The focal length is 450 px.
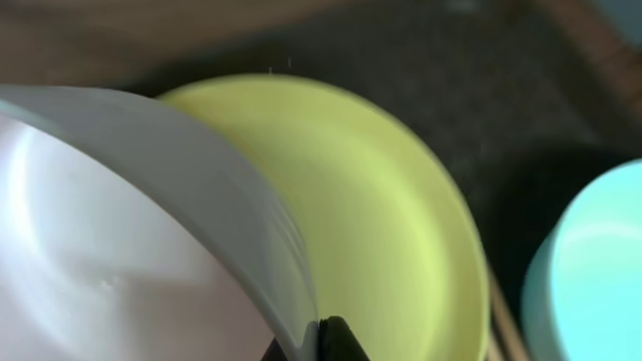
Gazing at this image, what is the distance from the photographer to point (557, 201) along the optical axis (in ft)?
0.715

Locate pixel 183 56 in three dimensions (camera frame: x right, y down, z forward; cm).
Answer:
(-7.4, -6.7, 23.7)

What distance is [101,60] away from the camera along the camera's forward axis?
23.4 cm

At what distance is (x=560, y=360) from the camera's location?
0.153 meters

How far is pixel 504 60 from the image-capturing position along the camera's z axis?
0.250 metres

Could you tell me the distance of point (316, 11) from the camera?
0.839ft

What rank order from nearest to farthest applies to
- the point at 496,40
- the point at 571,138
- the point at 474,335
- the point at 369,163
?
the point at 474,335 < the point at 369,163 < the point at 571,138 < the point at 496,40

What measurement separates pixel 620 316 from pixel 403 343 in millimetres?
96

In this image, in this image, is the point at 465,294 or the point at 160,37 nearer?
the point at 465,294

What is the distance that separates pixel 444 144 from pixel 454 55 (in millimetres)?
57

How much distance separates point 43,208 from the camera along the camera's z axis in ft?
0.423

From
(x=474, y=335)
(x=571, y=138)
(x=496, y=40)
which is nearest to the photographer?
(x=474, y=335)

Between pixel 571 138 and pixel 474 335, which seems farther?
pixel 571 138

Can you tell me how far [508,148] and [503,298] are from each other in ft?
0.252

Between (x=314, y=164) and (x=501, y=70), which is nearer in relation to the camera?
(x=314, y=164)

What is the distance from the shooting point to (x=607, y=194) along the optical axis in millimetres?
180

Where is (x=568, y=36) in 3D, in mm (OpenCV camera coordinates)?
(145, -84, 262)

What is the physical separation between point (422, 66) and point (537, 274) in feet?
0.403

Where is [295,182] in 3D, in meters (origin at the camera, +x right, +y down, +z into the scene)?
(-0.012, 0.001, 0.211)

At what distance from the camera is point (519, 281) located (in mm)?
201

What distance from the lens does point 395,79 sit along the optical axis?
0.240 m

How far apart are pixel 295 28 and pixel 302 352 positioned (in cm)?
21.3
